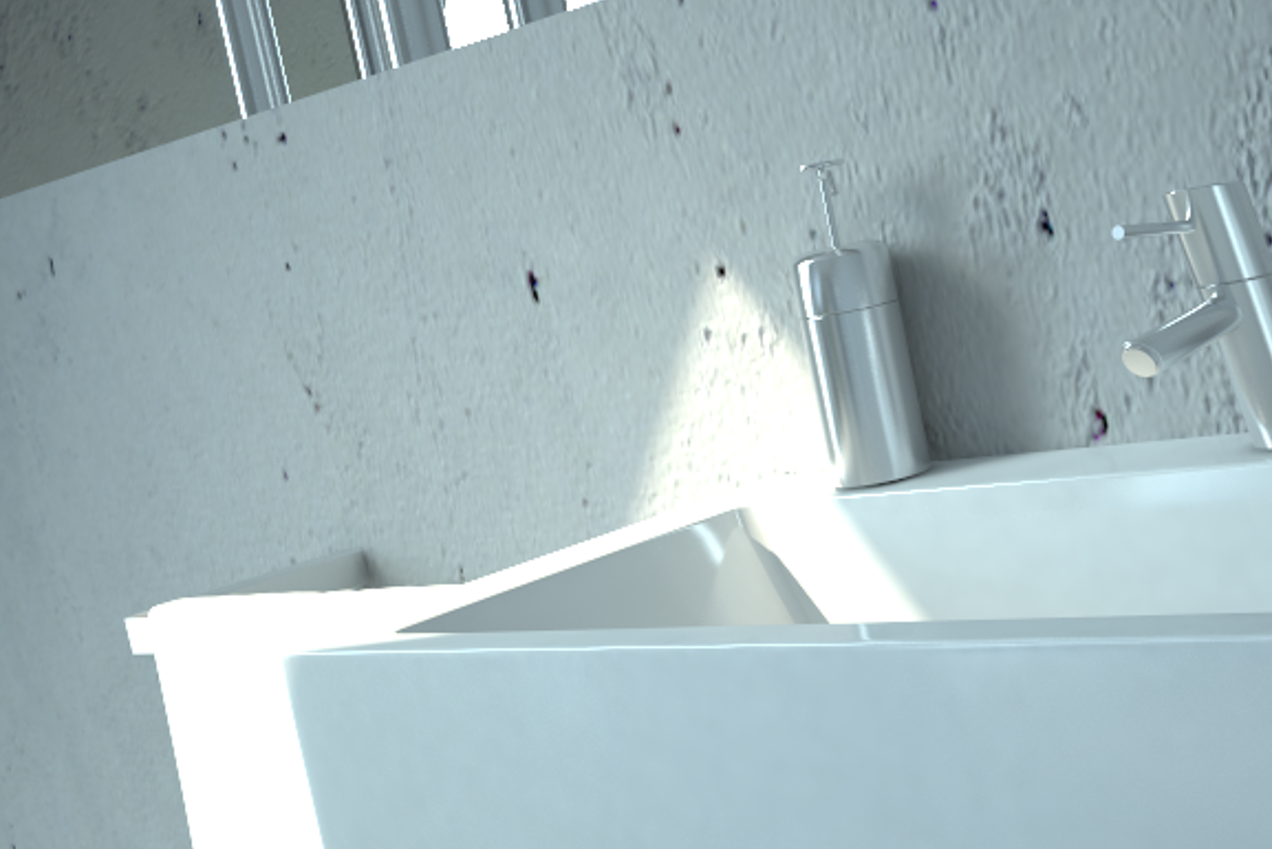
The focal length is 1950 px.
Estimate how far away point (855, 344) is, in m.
1.15
